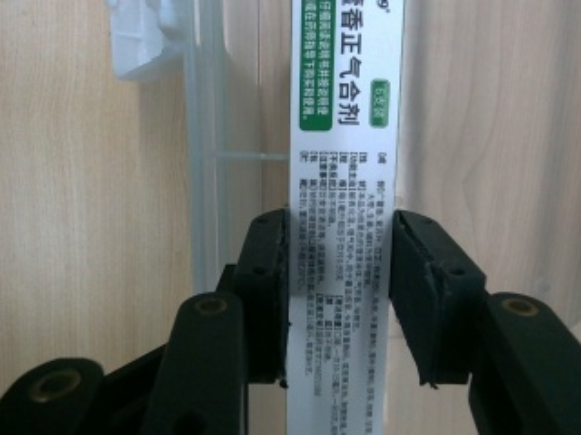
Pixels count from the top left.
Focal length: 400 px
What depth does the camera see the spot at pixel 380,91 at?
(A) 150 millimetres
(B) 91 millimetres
B
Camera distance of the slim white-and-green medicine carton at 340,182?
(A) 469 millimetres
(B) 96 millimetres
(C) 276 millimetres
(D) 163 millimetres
B
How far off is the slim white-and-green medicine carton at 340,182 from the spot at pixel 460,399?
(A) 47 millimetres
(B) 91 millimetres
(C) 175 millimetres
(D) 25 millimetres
C
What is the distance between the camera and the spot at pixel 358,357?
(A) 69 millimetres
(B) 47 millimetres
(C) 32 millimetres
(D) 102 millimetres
D
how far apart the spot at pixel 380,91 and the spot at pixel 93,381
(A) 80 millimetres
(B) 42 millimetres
A
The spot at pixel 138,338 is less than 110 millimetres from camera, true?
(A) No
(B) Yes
A
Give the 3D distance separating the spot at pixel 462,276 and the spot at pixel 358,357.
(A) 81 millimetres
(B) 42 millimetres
B
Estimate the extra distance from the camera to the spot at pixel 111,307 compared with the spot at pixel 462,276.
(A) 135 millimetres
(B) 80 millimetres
A
